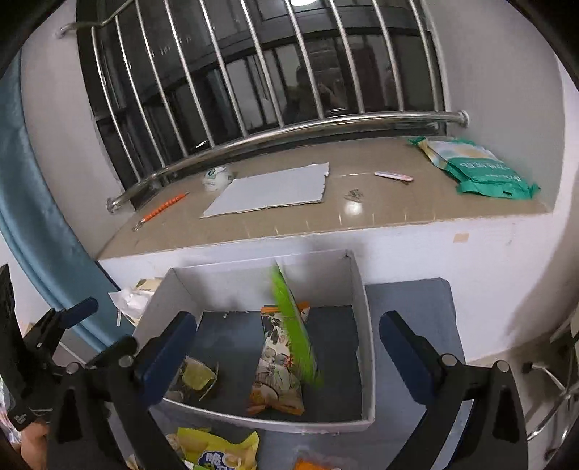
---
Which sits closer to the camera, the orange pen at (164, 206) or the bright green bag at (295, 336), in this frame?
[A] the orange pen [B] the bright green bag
B
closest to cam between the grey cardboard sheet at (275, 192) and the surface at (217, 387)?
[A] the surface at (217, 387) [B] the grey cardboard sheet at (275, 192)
A
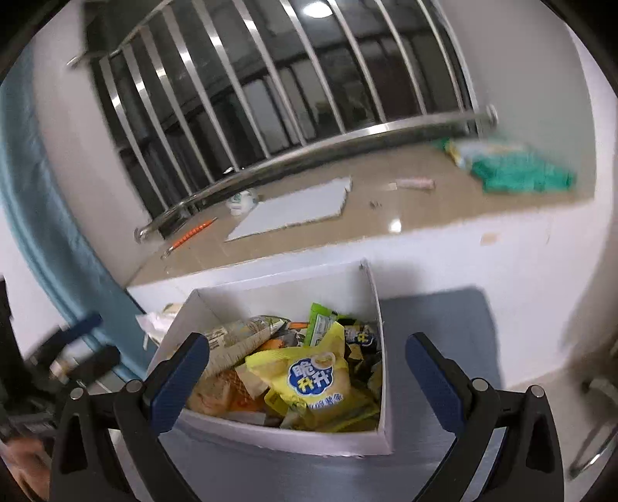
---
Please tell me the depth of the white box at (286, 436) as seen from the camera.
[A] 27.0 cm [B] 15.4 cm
B
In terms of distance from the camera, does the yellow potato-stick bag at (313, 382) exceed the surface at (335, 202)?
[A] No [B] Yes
A
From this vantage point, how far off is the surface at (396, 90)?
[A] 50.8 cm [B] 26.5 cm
A
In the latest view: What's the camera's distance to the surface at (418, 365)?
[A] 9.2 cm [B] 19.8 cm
A
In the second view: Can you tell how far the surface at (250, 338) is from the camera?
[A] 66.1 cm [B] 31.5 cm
B
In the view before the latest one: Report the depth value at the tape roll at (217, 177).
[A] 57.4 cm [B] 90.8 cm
A
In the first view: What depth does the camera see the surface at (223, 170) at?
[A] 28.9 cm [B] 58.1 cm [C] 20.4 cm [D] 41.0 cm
B
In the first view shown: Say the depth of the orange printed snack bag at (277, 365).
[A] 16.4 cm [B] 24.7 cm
B
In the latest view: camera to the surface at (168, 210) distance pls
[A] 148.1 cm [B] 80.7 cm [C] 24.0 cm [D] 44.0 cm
B
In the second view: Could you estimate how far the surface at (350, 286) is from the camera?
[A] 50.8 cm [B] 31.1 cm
B
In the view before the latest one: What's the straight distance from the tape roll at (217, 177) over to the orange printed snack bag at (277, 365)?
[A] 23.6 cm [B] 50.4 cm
B
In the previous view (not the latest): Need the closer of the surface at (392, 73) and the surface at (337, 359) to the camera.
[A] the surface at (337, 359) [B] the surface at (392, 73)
A
